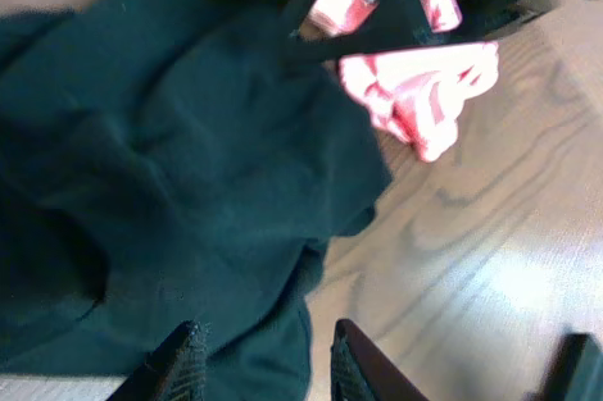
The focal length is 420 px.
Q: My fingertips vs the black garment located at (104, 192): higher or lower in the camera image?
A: lower
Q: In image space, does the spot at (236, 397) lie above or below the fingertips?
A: below
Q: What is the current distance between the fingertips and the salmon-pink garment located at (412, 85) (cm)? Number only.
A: 32.8
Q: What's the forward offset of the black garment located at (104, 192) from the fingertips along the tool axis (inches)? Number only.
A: 5.0
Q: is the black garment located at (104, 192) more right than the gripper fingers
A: nope
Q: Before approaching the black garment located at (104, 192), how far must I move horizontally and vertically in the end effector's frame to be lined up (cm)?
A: 8.2 left, 2.5 down
